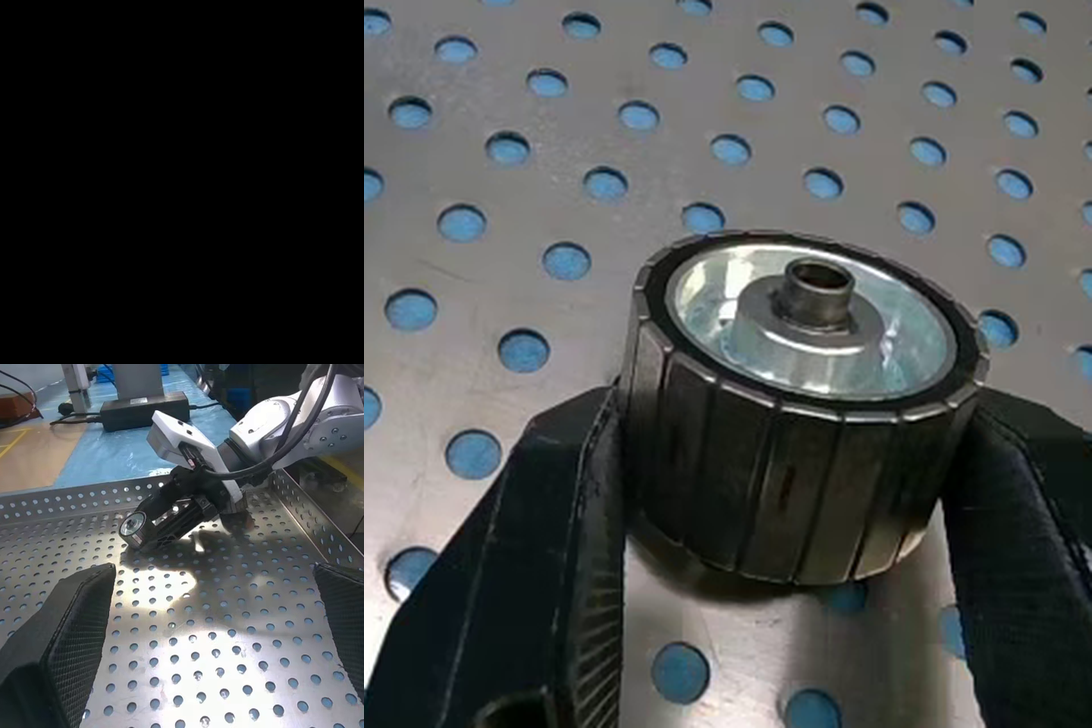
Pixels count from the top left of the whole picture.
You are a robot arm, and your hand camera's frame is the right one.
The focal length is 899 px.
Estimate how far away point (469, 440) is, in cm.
11.2
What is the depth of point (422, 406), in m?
0.112
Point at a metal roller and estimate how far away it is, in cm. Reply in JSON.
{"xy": [801, 399], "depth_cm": 8.4}
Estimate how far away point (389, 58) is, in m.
0.142
